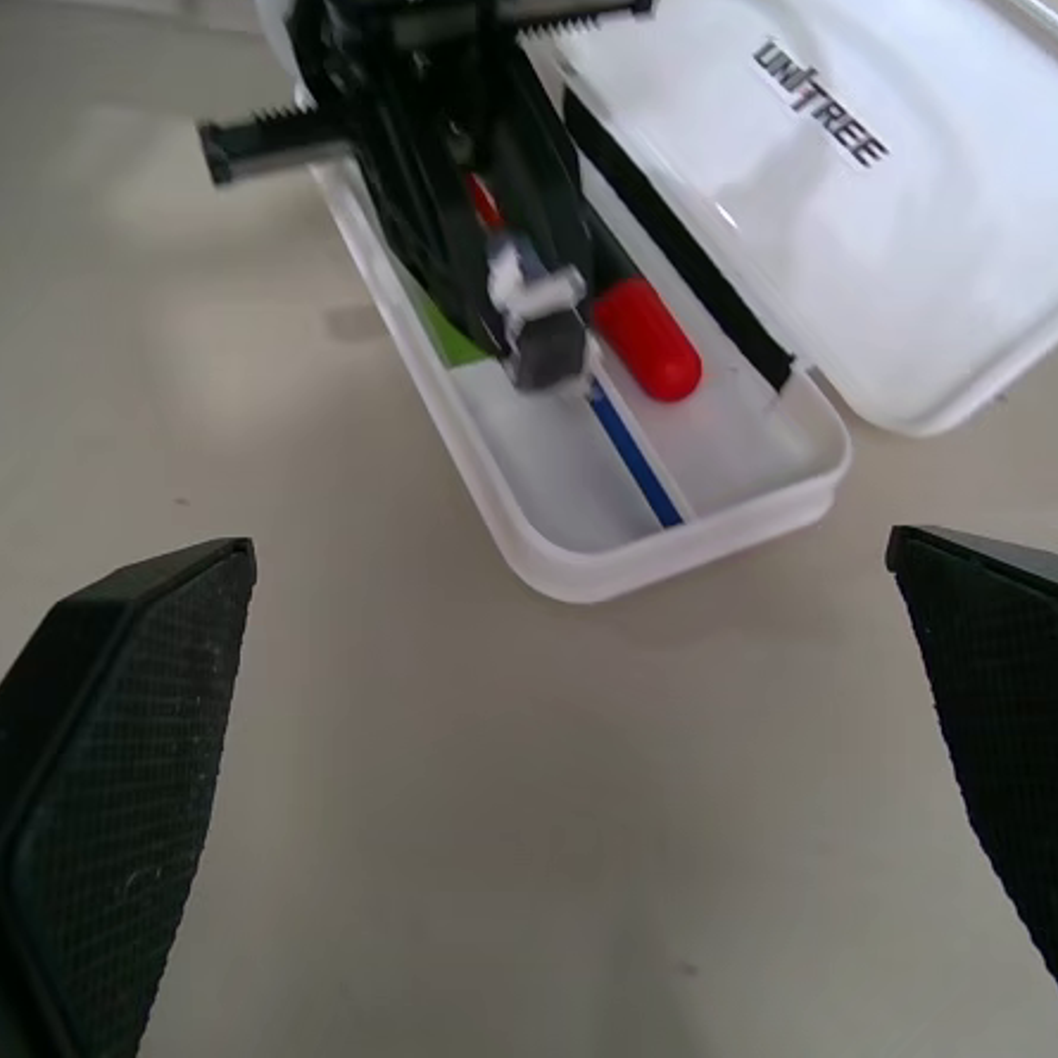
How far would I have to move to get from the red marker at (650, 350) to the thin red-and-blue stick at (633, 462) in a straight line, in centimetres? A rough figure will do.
3 cm

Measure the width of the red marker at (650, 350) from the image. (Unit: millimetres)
18 mm

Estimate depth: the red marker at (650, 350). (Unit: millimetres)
245 mm

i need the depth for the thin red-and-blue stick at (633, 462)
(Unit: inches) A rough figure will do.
9 in

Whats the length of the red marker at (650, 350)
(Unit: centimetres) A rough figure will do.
4 cm

